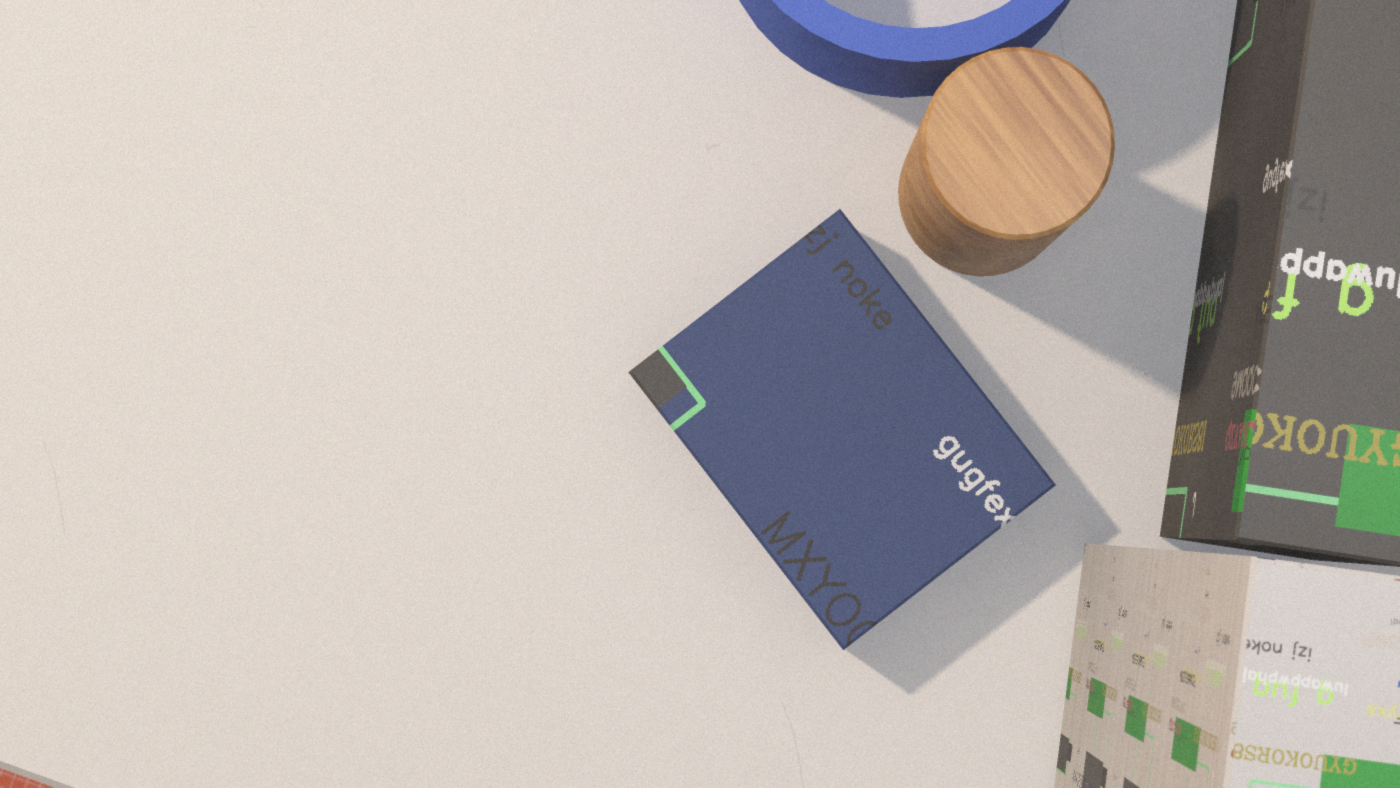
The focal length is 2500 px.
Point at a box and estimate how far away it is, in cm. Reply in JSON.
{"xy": [842, 429], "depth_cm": 57.8}
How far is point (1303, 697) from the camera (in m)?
0.397
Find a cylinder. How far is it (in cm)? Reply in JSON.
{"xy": [1005, 161], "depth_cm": 52.0}
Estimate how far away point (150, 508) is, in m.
0.602
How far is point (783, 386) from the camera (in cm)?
57.9
